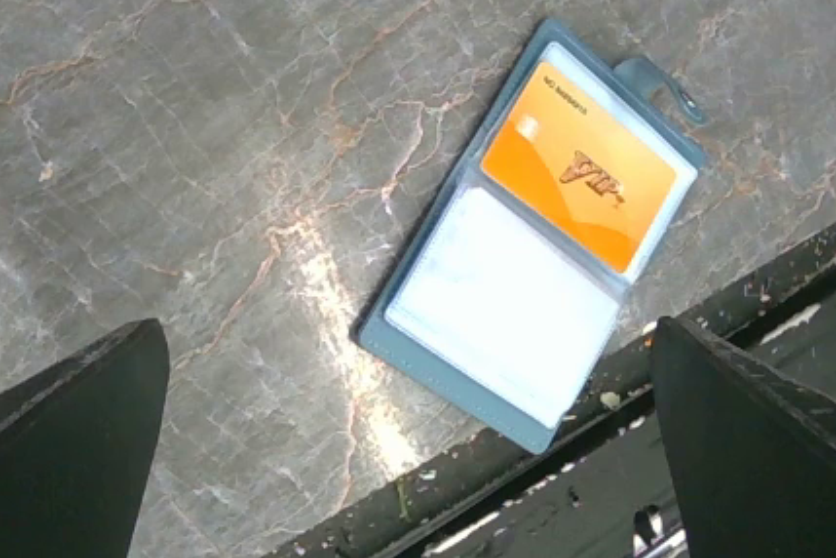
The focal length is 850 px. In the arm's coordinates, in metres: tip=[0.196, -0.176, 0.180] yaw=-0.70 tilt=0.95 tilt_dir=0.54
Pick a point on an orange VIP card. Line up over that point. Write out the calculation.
Orange VIP card: at (568, 160)
Where the gripper would land: (217, 282)
Gap right in the picture ≈ 0.144 m
Gap up in the picture ≈ 0.047 m
Picture right, in the arm's axes = (cos(yaw), sin(yaw)) = (cos(-0.70), sin(-0.70)) = (0.765, -0.644)
Picture up, in the arm's axes = (-sin(yaw), cos(yaw)) = (0.644, 0.765)
Move = gap right × picture right + gap up × picture up = 0.144 × (0.765, -0.644) + 0.047 × (0.644, 0.765) = (0.140, -0.057) m
Target = tip + move = (0.196, -0.176) + (0.140, -0.057) = (0.336, -0.233) m
Length of the move = √(0.140² + (-0.057)²) = 0.151 m
Lined up already (within 0.02 m)? 0.151 ≥ 0.02, so no
